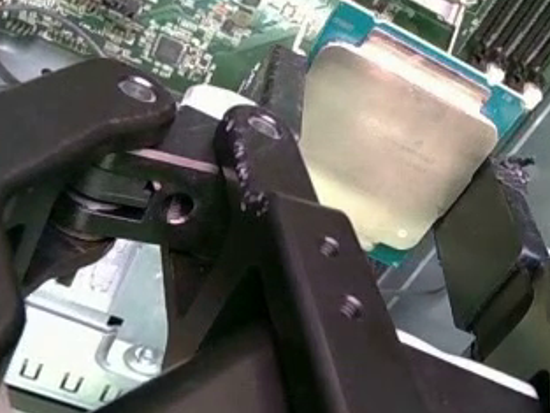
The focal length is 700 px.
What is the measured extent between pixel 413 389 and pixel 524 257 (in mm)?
62

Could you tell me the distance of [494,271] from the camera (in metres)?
0.13

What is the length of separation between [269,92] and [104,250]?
42mm

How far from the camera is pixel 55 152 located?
0.09m

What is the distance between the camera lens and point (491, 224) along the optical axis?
0.14m

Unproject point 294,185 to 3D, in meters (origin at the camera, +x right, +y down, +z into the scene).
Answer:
(0.003, -0.003, 0.099)

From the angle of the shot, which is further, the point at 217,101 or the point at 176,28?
the point at 176,28

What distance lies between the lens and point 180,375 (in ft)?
0.23

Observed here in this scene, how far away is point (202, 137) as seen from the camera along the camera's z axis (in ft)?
0.37

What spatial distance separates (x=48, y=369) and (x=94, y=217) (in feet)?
0.83

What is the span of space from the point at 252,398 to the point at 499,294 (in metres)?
0.07

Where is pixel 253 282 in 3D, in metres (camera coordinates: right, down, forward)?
(-0.003, 0.010, 0.090)

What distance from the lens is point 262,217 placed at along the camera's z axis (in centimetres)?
9.0

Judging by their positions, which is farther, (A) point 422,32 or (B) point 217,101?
(A) point 422,32

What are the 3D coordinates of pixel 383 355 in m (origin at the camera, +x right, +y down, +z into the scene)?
(0.012, 0.016, 0.074)

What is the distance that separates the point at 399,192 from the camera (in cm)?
15.1

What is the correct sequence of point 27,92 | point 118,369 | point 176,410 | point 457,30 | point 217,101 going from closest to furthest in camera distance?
point 176,410 → point 27,92 → point 217,101 → point 457,30 → point 118,369

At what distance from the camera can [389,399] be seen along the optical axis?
68mm

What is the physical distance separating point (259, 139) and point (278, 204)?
0.02 metres

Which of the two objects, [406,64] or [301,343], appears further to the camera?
[406,64]

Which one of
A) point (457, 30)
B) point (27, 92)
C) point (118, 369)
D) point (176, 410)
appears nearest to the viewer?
point (176, 410)

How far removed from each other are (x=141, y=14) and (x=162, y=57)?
2.1 cm

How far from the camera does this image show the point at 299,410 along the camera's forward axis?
2.75 inches
